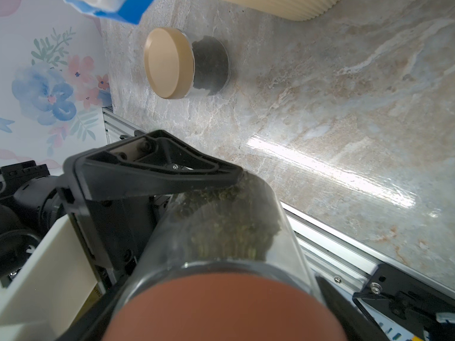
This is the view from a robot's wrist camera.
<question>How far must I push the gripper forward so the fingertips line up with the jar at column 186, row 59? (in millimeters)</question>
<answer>225 mm</answer>
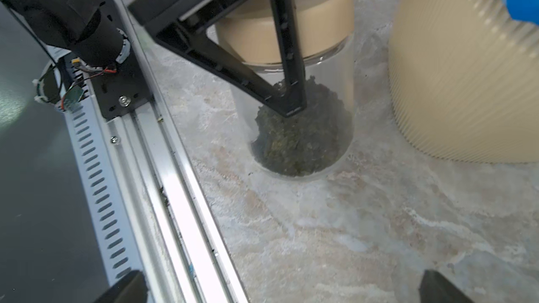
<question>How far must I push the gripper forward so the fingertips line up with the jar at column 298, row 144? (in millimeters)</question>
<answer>112 mm</answer>
